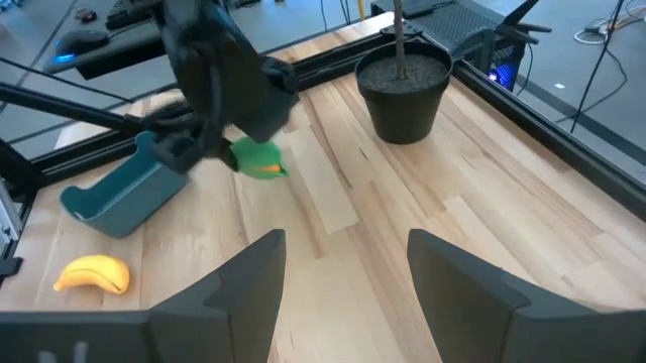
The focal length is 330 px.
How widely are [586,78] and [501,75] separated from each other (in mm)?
1119

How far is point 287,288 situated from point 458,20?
0.978m

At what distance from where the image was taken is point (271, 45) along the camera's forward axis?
259.7 cm

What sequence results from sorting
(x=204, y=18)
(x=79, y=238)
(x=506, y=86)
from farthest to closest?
(x=506, y=86)
(x=79, y=238)
(x=204, y=18)

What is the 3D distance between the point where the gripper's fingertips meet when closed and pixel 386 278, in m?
0.247

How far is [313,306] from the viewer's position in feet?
1.090

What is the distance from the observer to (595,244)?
0.317m

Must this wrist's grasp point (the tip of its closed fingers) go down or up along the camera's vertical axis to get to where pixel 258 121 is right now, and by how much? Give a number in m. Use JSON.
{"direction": "up", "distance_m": 0.077}

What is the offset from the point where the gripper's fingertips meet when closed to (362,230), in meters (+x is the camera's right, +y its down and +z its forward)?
(0.039, 0.035, 0.270)

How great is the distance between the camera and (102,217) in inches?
15.78

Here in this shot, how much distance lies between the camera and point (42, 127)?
2329mm

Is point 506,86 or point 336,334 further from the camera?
point 506,86

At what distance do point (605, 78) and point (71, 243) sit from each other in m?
2.275

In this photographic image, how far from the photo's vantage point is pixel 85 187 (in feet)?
1.773

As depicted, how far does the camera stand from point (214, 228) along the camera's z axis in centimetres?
42.6

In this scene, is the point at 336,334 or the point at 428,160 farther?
the point at 428,160

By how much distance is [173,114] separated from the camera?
596 mm

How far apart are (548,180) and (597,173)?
4.5 centimetres

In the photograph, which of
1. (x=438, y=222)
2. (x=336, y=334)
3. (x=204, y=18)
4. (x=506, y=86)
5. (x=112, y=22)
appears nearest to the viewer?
(x=204, y=18)

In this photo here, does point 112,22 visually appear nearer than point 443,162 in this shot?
No

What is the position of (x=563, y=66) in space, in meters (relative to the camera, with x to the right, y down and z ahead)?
(1.335, -0.645, 1.777)

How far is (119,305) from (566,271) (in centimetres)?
47.5

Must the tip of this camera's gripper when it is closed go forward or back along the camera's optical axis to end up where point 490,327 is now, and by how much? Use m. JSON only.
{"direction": "back", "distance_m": 0.044}

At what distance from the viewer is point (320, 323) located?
0.320 meters

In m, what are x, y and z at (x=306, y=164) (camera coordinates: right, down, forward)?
(-0.020, -0.027, 0.469)

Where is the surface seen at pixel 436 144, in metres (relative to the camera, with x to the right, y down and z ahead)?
(0.158, -0.053, 0.444)

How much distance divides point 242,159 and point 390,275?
0.212 metres
